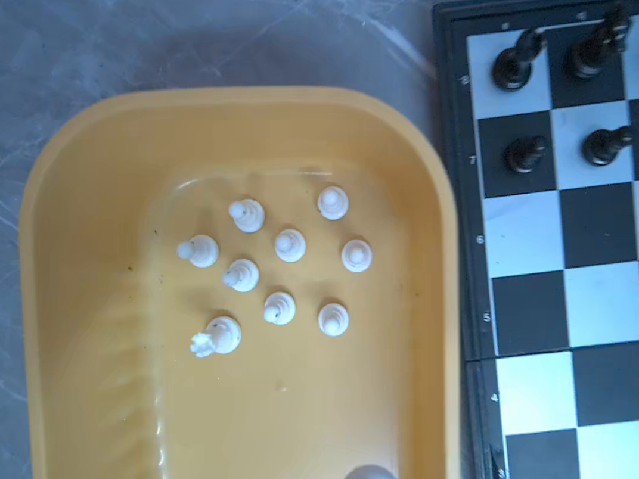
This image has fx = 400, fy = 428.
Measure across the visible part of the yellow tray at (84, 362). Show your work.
Actual size ≈ 16.3 cm
Edges: (26, 372), (456, 360)
Size in the image = √((456 − 26)² + (372 − 360)²) = 430 px
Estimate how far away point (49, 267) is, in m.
0.157
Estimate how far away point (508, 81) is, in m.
0.183
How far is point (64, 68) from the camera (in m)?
0.213
